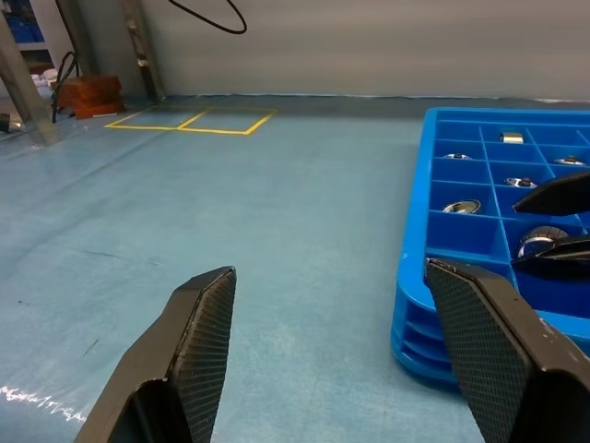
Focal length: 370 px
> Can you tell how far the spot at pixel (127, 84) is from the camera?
Its depth is about 86.4 cm.
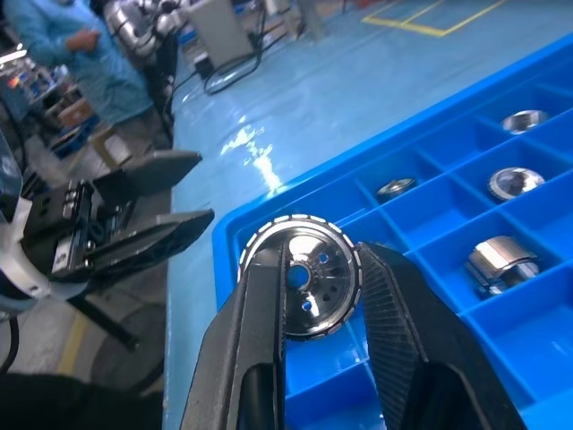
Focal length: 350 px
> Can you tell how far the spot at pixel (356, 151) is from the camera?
Its depth is about 27.5 cm.
